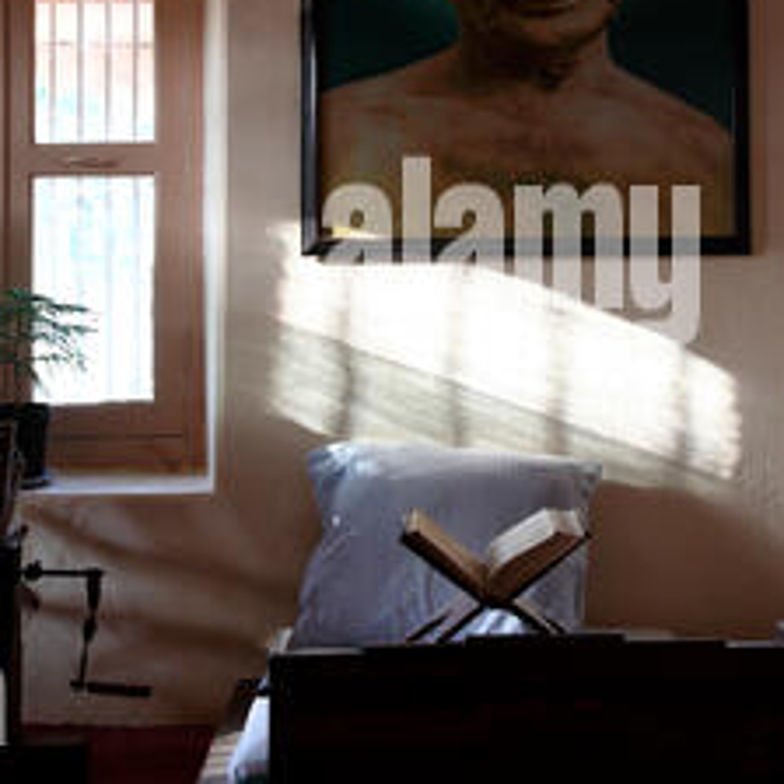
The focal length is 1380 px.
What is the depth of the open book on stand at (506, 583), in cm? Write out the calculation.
Edges: (400, 538), (589, 538)
Real size ≈ 34.3 cm
Size in pixels = 589 - 400 = 189 px
Depth = focal length · real size / size in pixels = 1380 · 34.3 / 189 = 250.4 cm
